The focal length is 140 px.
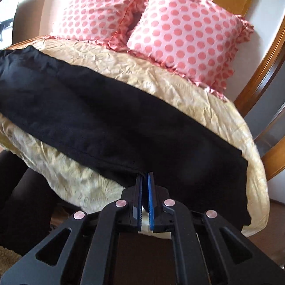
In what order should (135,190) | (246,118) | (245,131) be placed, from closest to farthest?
(135,190) < (245,131) < (246,118)

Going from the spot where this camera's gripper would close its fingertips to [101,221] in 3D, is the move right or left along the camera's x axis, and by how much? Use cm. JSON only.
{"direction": "left", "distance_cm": 2.4}

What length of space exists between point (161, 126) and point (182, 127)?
0.127 ft

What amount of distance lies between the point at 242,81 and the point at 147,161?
692 millimetres

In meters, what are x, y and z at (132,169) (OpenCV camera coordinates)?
(-0.011, 0.027, 0.131)

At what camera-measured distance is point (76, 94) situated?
0.174 meters

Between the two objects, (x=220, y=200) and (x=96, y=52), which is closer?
(x=220, y=200)

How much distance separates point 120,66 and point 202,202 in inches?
14.09

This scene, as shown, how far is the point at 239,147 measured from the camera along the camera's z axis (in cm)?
26.6

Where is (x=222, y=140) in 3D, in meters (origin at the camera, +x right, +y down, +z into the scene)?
(0.162, -0.005, 0.237)

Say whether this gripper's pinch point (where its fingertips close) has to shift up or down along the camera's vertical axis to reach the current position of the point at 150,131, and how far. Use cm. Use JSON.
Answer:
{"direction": "up", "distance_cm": 5.2}

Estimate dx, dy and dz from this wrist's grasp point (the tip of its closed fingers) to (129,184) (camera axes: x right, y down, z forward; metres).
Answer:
(-0.017, 0.005, 0.001)

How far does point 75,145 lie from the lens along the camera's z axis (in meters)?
0.130

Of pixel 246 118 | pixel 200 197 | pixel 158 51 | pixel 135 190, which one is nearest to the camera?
pixel 135 190

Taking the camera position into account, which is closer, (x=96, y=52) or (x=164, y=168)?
(x=164, y=168)

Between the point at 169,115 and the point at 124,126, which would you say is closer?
the point at 124,126

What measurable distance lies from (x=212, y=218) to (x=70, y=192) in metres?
0.131

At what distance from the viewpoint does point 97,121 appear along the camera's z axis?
0.505 feet

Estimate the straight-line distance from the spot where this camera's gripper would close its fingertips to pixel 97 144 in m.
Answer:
0.062

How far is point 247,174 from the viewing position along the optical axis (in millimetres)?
217

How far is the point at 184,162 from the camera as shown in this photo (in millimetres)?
167

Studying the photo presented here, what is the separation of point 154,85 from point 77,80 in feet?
0.548

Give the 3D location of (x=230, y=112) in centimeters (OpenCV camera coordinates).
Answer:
(29.2, -10.1, 37.7)

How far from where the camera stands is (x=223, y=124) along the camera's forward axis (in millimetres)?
297

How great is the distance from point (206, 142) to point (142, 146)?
0.387ft

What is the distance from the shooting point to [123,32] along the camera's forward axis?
1.412ft

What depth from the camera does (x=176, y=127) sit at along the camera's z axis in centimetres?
20.6
